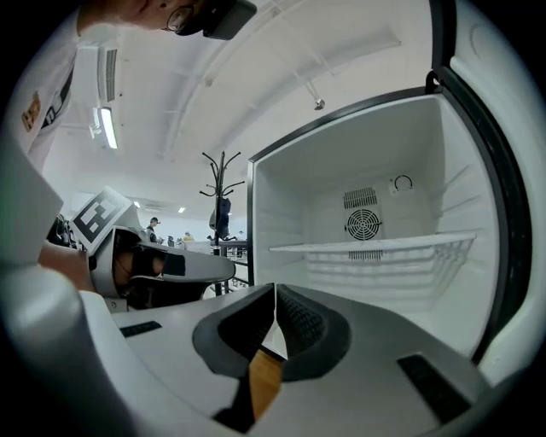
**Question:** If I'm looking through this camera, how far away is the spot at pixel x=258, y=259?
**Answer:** 27.9 centimeters.

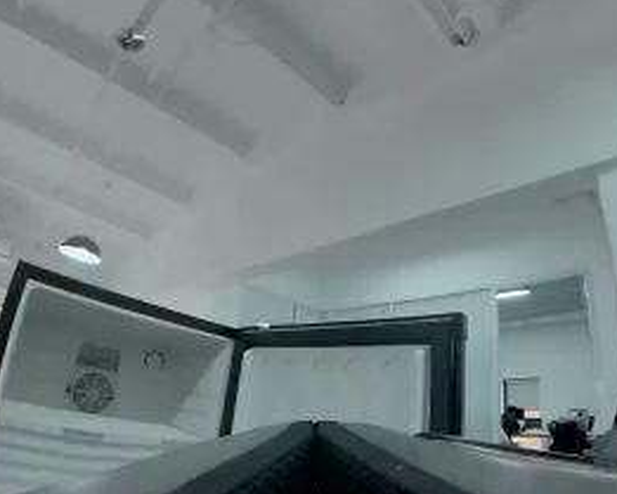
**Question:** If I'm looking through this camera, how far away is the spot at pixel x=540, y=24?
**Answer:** 260.3 centimeters.

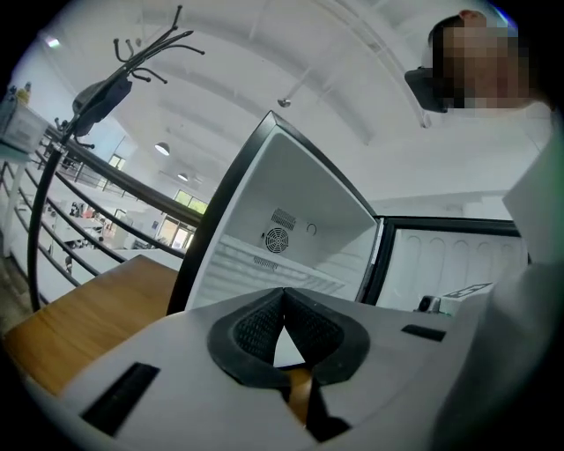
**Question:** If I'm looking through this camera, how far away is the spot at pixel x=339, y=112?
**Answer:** 246.0 centimeters.

